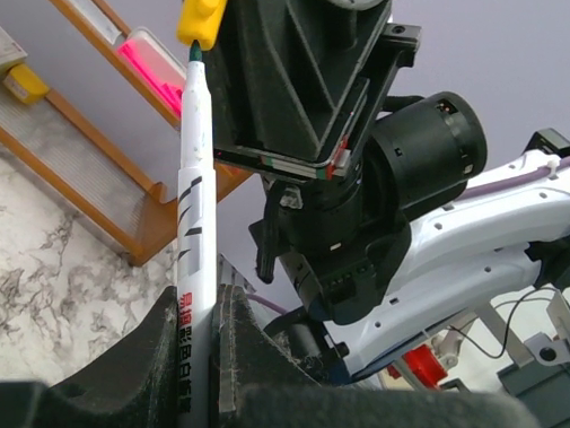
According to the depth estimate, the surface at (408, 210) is 32.1 cm from the camera.
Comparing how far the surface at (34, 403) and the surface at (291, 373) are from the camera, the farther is the surface at (291, 373).
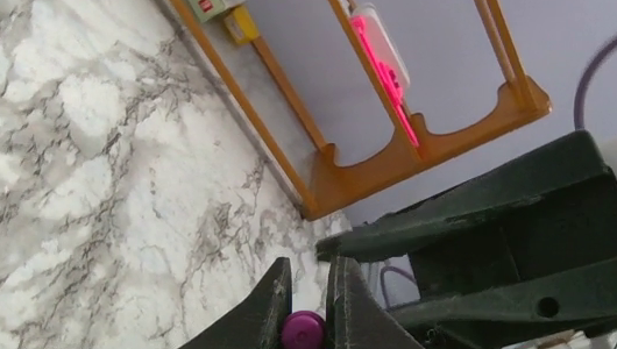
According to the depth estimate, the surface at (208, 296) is 37.7 cm from the camera.
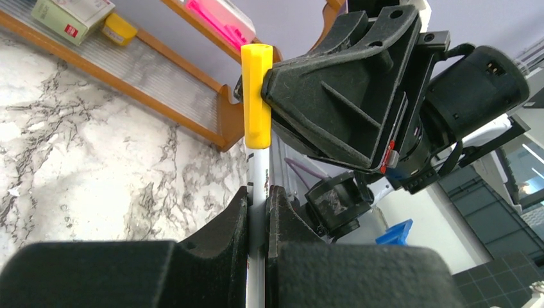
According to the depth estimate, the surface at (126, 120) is 37.4 cm from the camera.
